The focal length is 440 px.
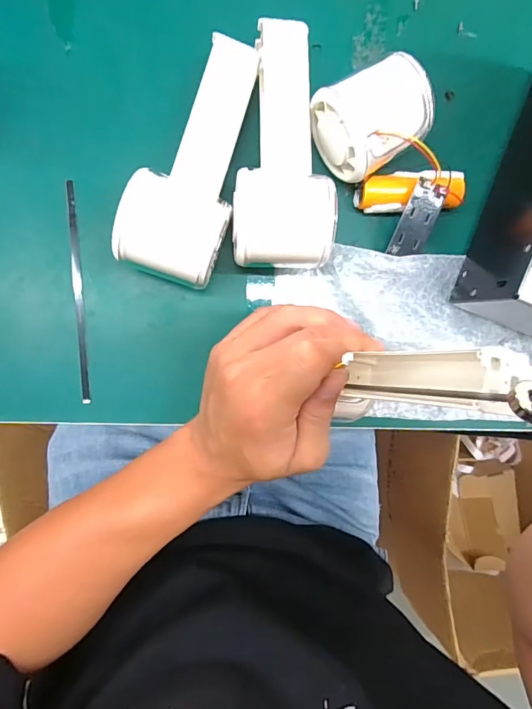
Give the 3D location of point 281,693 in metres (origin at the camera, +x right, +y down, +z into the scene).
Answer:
(0.009, 0.191, 0.248)

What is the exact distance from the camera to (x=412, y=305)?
31.8 centimetres

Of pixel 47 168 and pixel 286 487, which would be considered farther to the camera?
pixel 286 487

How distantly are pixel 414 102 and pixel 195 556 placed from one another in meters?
0.358

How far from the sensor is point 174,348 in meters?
0.310

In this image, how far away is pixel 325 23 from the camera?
1.002ft

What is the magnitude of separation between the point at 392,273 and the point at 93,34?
25.5 cm

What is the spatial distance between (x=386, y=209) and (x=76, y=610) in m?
0.332

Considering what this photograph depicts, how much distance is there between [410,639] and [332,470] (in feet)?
0.597

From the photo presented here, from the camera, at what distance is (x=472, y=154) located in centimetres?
32.1

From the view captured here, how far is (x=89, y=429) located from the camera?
447 millimetres

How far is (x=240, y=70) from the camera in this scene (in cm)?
27.6

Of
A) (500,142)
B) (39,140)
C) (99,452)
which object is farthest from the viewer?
(99,452)

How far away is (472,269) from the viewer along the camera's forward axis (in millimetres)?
315

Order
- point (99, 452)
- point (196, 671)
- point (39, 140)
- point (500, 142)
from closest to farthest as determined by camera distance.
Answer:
point (196, 671), point (39, 140), point (500, 142), point (99, 452)

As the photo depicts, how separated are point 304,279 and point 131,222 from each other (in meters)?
0.125

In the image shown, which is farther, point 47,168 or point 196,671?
point 47,168

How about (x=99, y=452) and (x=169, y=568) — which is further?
(x=99, y=452)

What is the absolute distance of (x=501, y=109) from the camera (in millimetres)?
318

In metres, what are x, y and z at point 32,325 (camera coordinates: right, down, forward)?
(-0.159, -0.019, 0.298)

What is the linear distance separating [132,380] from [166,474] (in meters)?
0.075

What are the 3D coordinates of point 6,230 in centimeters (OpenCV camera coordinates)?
(-17.4, -8.3, 29.3)

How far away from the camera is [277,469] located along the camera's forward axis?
0.772 ft
